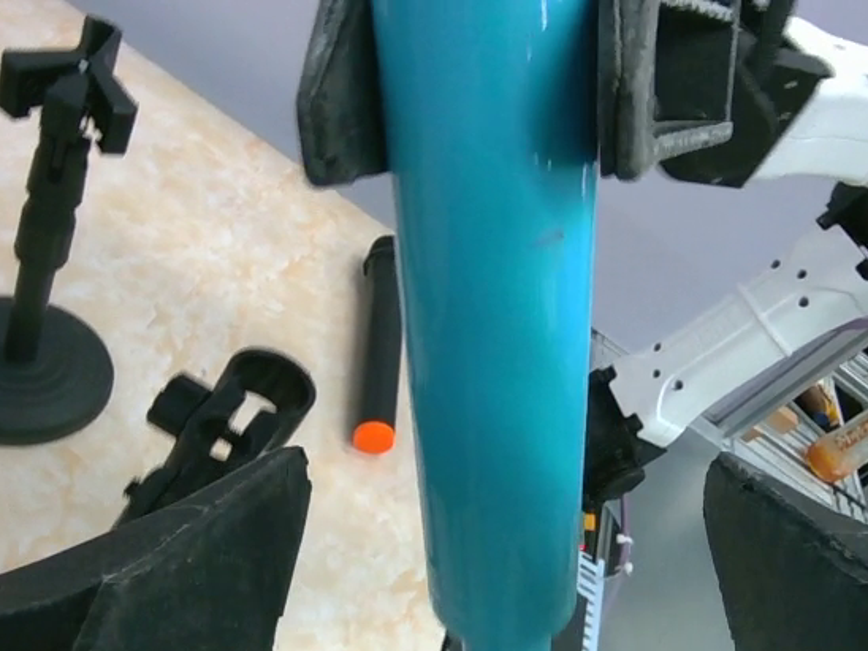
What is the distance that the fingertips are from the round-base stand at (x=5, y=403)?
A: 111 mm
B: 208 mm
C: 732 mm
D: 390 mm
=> D: 390 mm
